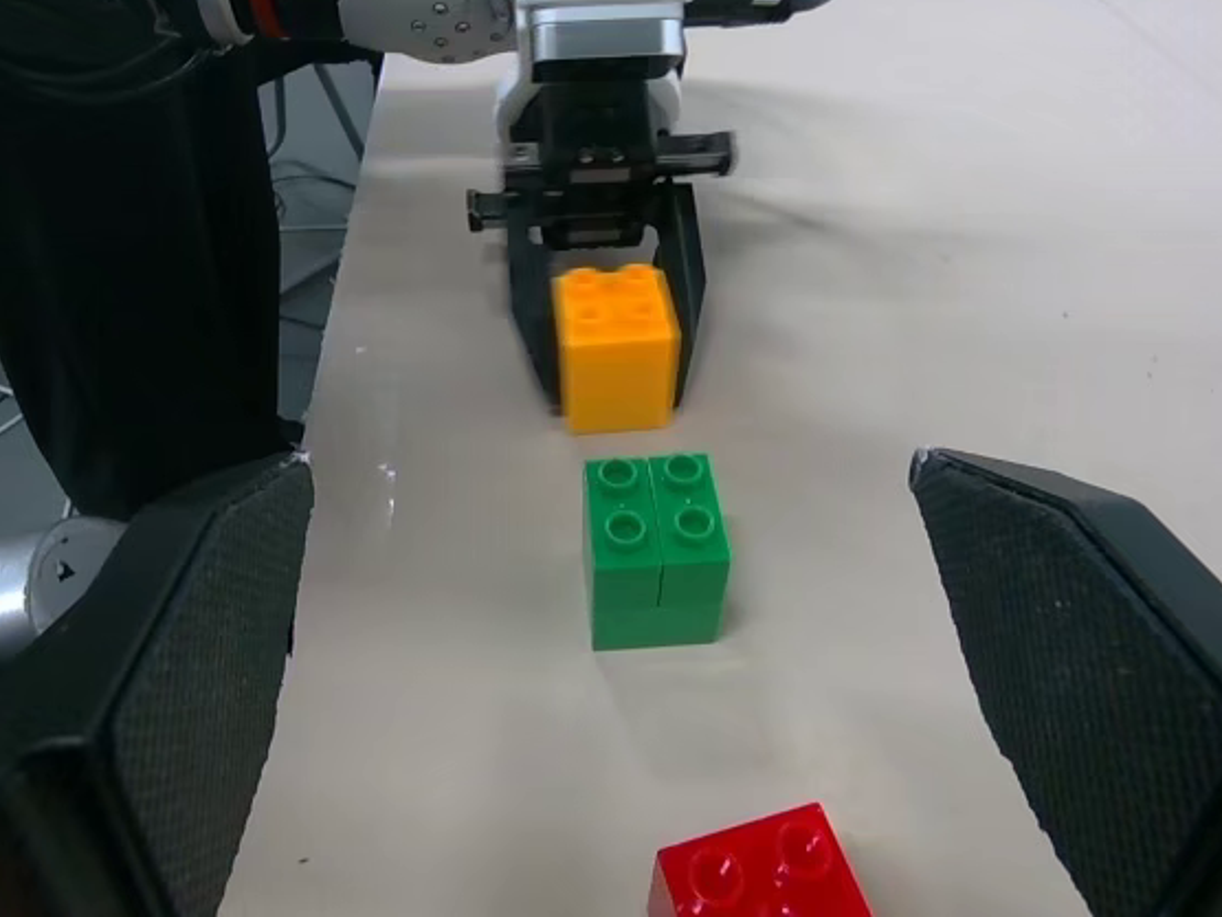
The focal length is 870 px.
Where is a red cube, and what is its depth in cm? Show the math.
Position in the image: (752, 880)
Endpoints: (656, 859), (847, 859)
Span in pixels = 847 - 656 = 191 px
Physical span ~ 3.1 cm
Depth = focal length * physical span / span in pixels = 870 * 3.1 / 191 = 14.1 cm
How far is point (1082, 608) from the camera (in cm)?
7.1
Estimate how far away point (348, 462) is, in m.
0.25
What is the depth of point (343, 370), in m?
0.28
